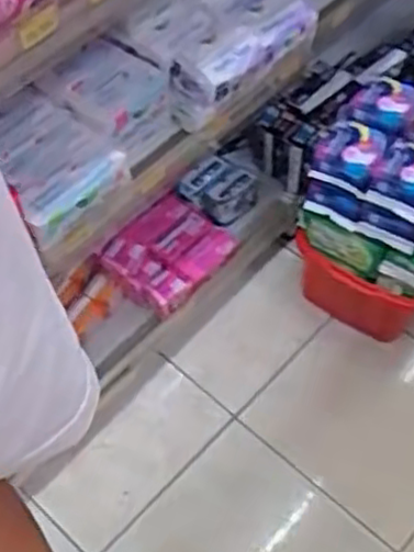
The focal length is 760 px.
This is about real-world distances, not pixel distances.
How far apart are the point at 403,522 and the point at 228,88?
0.90m

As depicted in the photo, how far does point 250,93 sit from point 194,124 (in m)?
0.14

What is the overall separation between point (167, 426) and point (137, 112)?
0.71 m

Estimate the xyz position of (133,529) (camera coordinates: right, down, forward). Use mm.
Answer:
(-146, 501, 1466)

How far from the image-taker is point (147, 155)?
127.6cm

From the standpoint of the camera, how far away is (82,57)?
126.1 centimetres

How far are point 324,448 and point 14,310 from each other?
144.1 centimetres

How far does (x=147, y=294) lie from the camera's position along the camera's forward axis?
154.6cm

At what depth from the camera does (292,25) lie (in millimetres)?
1393

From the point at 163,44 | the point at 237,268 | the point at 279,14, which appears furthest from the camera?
the point at 237,268

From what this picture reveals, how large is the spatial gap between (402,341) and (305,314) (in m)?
0.23

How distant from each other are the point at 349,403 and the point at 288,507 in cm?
28.7

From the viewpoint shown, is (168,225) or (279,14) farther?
(168,225)

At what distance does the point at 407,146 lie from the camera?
1443mm

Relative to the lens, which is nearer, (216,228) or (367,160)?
(367,160)

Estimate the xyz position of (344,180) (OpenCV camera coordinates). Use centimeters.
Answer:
(24.9, -17.3, 140.8)

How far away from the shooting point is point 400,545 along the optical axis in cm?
146.0

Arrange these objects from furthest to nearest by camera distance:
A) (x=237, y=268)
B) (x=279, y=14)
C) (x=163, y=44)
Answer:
(x=237, y=268), (x=279, y=14), (x=163, y=44)

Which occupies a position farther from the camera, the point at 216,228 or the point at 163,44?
the point at 216,228

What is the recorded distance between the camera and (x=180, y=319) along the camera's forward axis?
5.587 ft

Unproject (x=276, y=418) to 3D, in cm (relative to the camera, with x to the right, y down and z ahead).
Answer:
(15.1, 31.4, 165.8)

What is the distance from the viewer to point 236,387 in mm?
1666

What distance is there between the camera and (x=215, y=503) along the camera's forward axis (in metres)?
1.53
